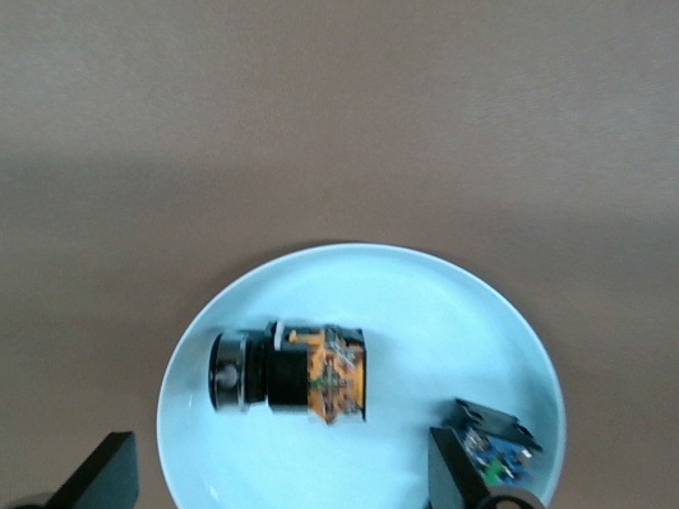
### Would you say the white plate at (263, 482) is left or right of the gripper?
Pretty sure it's left.

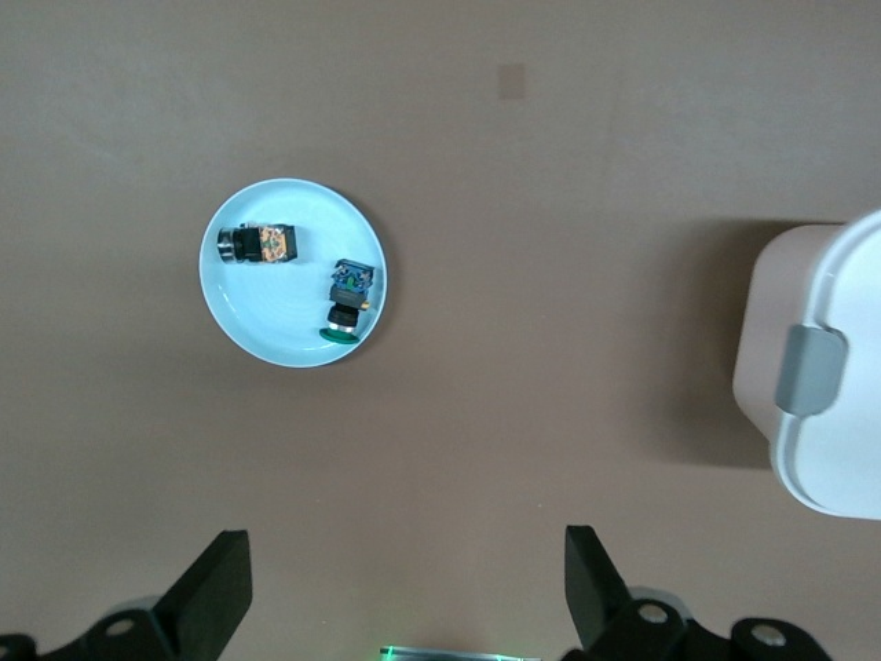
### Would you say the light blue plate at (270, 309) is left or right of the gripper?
Pretty sure it's left.

